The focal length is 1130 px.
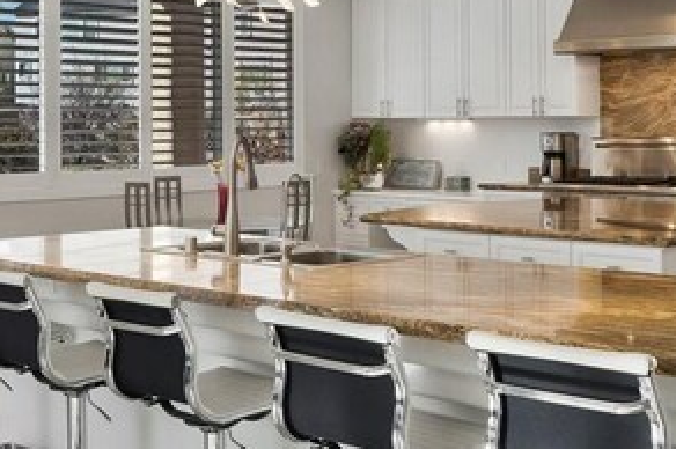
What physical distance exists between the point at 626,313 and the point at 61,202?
16.2 feet

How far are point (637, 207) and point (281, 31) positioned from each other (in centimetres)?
352

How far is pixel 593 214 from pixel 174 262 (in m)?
2.32

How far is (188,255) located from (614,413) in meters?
2.02

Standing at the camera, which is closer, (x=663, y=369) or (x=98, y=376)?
(x=663, y=369)

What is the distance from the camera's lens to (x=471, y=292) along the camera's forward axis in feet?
9.59

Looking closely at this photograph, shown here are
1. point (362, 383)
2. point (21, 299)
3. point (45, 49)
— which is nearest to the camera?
point (362, 383)

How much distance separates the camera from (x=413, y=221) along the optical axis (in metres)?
5.17

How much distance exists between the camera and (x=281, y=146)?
8174 mm

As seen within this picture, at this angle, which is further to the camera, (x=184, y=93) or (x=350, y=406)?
(x=184, y=93)

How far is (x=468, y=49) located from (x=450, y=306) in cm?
540

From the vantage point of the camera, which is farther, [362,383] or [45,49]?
[45,49]

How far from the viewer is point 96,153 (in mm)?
7068

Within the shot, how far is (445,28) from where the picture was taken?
7.96 metres

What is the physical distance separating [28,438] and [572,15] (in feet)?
14.7

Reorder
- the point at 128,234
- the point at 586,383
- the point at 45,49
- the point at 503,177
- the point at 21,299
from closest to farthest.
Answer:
the point at 586,383, the point at 21,299, the point at 128,234, the point at 45,49, the point at 503,177

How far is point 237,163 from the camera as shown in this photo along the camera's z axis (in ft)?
12.4

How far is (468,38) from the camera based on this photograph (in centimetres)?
785

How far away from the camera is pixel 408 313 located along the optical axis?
2.60 meters

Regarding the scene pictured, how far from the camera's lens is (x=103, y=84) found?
708 centimetres

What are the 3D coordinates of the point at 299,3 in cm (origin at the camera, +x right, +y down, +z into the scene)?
(-28, -164, 824)

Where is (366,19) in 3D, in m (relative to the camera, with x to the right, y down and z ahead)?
(0.22, -1.56, 8.50)

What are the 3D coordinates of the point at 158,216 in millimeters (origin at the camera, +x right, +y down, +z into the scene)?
(-1119, -54, 7037)
